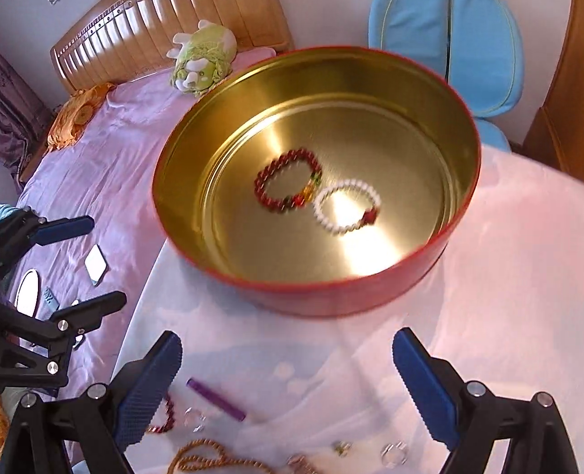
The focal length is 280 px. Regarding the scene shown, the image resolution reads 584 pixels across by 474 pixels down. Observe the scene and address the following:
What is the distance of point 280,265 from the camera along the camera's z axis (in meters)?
0.24

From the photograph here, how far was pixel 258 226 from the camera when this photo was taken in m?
0.26

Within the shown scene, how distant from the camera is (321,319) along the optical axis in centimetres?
21.2

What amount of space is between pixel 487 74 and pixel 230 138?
0.68 metres

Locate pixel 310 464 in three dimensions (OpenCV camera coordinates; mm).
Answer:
(15, 174, 159)

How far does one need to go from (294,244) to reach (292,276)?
2.9 cm

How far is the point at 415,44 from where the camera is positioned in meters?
0.55

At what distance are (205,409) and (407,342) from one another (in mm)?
192

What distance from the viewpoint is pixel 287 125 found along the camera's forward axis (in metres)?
0.32

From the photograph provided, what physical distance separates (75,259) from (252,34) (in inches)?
40.73

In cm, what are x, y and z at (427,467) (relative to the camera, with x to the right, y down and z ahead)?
(10.5, 17.2, 13.5)

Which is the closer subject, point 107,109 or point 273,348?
point 273,348

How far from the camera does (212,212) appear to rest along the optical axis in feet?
0.93

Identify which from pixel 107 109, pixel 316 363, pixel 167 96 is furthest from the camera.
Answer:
pixel 107 109

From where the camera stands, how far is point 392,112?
0.933ft

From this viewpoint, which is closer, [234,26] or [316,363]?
[316,363]

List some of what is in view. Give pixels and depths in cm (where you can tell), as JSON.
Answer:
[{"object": "dark red bead bracelet", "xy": [289, 179]}, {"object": "green plush toy", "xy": [203, 62], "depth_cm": 71.4}, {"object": "pink sheet", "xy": [105, 159], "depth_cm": 90.2}, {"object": "purple stick", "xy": [216, 400], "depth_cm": 19.8}, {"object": "blue folded chair", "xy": [449, 41]}, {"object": "white bead bracelet", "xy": [347, 206]}]

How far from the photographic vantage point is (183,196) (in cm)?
25.9
